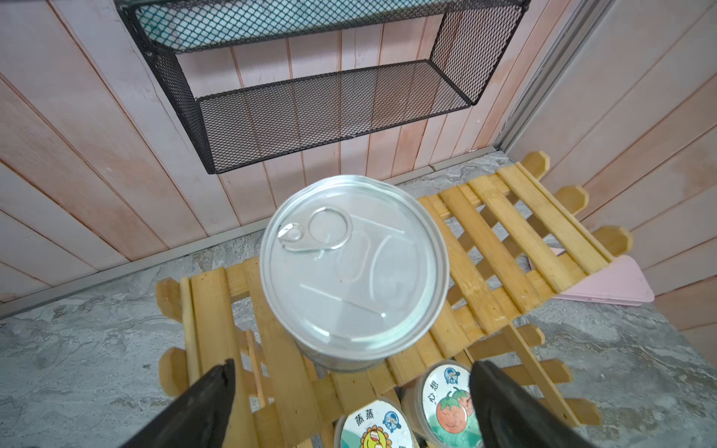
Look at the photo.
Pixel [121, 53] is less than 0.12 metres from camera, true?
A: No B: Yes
A
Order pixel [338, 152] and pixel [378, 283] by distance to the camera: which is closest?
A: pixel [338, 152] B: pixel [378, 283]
B
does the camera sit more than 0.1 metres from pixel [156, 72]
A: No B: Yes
B
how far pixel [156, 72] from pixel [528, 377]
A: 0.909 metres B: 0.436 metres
B
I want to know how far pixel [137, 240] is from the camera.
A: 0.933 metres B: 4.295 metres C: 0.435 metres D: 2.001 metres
C
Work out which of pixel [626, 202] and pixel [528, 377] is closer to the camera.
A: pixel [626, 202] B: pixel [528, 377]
B
